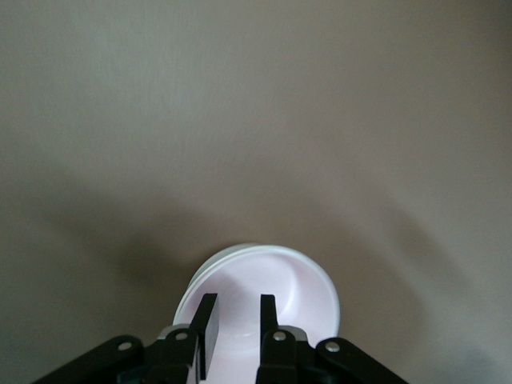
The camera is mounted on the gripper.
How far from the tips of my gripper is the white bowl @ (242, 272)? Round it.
7 centimetres
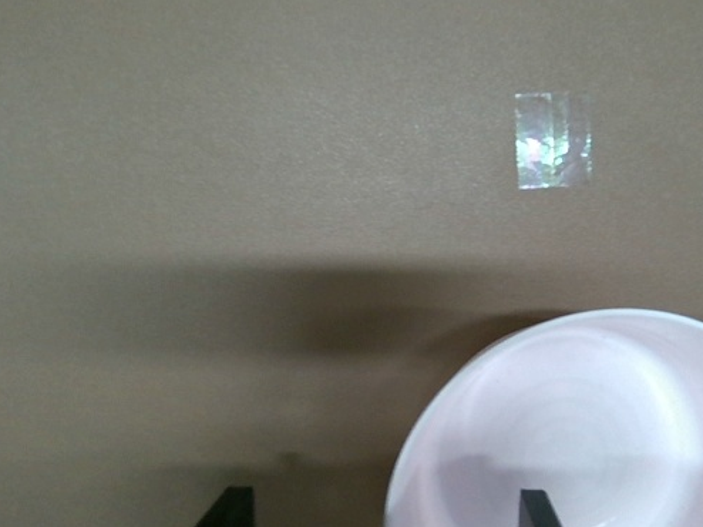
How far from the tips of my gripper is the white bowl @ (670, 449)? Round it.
10 centimetres
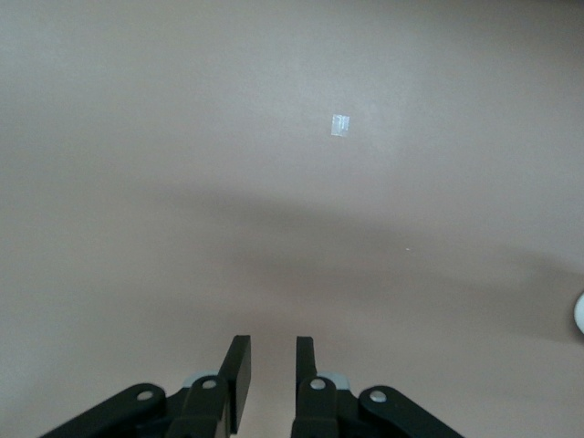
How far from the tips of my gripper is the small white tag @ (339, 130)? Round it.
43 centimetres
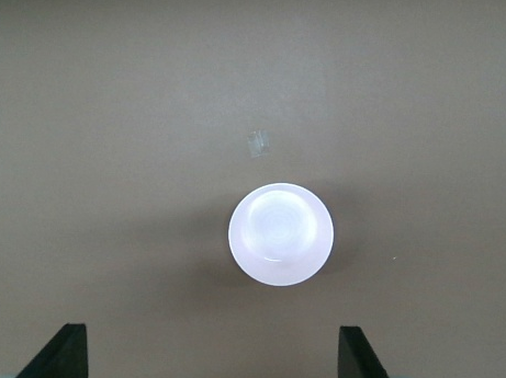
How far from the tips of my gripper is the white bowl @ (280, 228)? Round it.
37 centimetres
